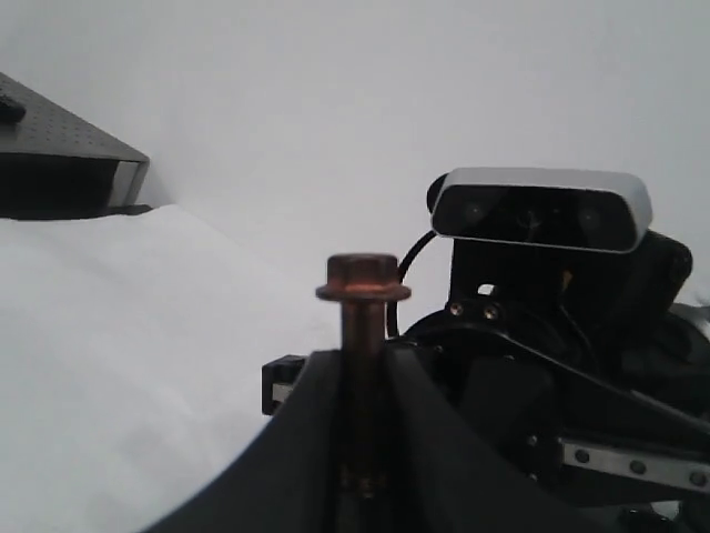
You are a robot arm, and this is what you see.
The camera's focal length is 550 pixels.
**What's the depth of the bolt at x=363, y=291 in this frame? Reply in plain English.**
The range from the camera to the bolt at x=363, y=291 is 0.109m.

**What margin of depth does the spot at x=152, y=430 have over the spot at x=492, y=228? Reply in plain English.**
Compared with the spot at x=492, y=228, the spot at x=152, y=430 is farther from the lens by 0.190m.

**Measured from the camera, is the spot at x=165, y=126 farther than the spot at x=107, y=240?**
Yes

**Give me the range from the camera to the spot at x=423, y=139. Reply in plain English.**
The distance from the camera to the spot at x=423, y=139 is 0.698m.

